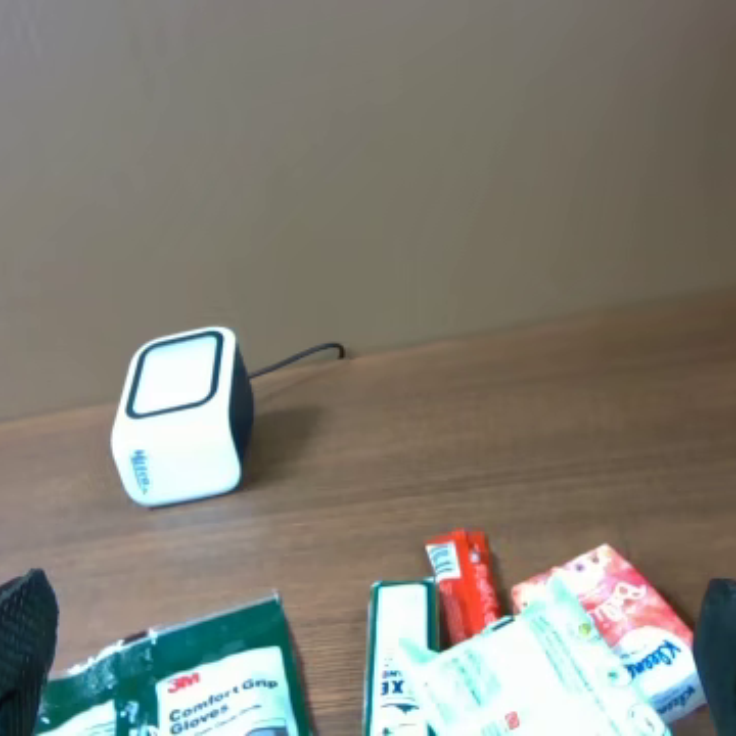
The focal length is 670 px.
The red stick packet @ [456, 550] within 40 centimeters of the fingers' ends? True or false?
True
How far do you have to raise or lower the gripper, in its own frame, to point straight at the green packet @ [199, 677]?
19.3 centimeters down
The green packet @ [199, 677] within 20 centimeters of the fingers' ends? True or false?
False
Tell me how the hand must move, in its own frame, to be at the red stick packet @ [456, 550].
4.2 centimeters to the right, 16.6 centimeters down and 21.1 centimeters forward
